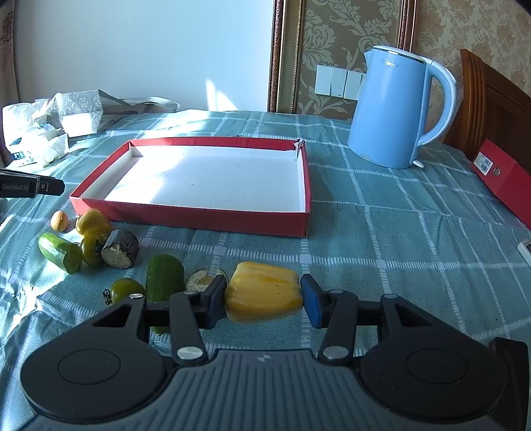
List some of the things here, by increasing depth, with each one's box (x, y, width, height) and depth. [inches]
green cucumber piece: [38, 232, 44, 42], 7.6 in
green cucumber piece: [145, 254, 40, 81], 7.7 in
red box: [70, 137, 241, 100], 13.6 in
blue electric kettle: [348, 45, 109, 123], 15.6 in

